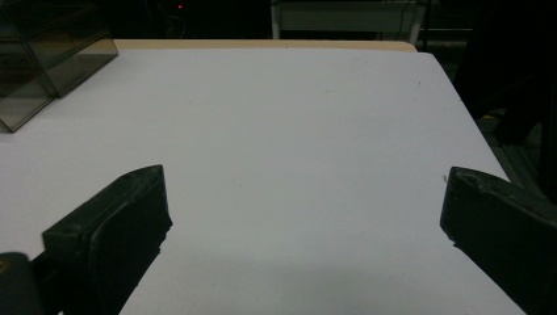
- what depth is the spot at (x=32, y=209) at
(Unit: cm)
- Around 21.1 centimeters.
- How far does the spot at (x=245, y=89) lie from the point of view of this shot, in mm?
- Around 328 millimeters.
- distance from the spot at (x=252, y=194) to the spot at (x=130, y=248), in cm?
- Around 14.4 centimeters.
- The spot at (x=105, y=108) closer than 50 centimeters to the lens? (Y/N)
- Y.
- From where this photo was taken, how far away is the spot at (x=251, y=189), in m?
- Around 0.214 meters.
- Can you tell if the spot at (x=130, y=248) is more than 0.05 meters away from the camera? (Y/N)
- Y.
